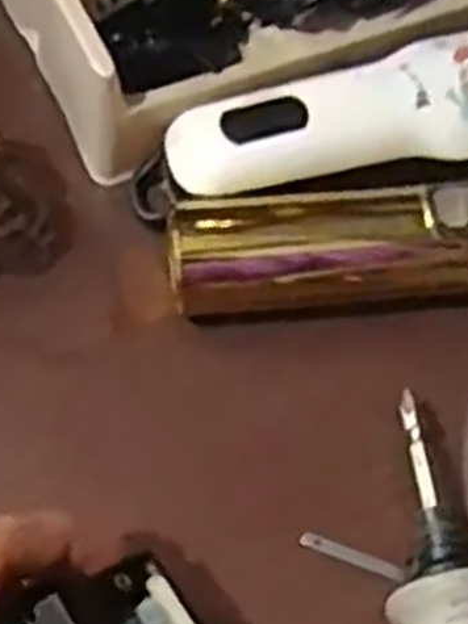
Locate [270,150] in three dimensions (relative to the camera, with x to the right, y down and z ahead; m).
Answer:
(0.012, -0.054, 0.348)

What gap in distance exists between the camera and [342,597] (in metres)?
0.308

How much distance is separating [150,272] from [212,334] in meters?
0.033

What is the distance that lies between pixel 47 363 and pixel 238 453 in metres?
0.069

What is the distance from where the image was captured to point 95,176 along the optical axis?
0.380m

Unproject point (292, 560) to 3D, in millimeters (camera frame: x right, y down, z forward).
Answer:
(18, 75, 315)

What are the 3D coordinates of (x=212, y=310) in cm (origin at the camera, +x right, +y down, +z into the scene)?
(-0.7, 0.0, 34.0)

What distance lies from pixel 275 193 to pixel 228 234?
0.89 inches

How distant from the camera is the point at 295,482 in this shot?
12.84 inches

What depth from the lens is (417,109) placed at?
354mm

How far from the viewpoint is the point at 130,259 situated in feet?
1.195

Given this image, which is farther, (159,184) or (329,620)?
(159,184)

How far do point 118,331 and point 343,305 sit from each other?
0.246 ft

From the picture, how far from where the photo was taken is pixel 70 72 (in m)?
0.372

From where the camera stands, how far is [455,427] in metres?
0.334

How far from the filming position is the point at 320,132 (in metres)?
0.350

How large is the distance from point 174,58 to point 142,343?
4.10 inches

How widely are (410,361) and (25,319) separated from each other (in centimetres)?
12.8

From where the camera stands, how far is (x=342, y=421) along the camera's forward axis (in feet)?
1.099
